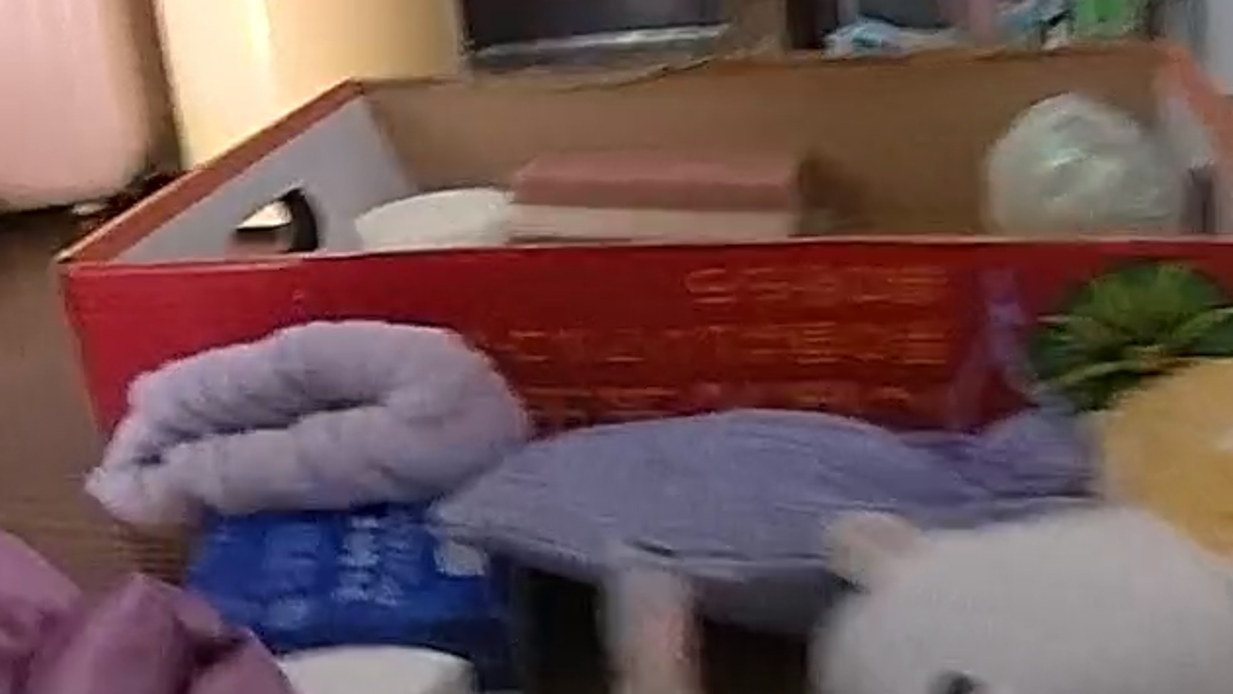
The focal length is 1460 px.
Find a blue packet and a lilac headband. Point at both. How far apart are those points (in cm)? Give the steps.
Blue packet: pixel (348, 577), depth ≈ 31.3 cm
Lilac headband: pixel (311, 429), depth ≈ 33.2 cm
Difference across the image ≈ 3.3 cm
Depth difference = 33.2 − 31.3 = 1.9 cm
Total distance = √(difference across the image² + depth difference²) = √(3.3² + 1.9²) = 3.8 cm
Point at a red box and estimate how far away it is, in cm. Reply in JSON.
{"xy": [671, 302], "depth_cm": 35.2}
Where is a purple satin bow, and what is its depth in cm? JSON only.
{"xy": [24, 677], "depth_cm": 27.4}
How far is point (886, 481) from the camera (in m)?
0.296
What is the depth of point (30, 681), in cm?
26.0
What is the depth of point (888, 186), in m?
0.537
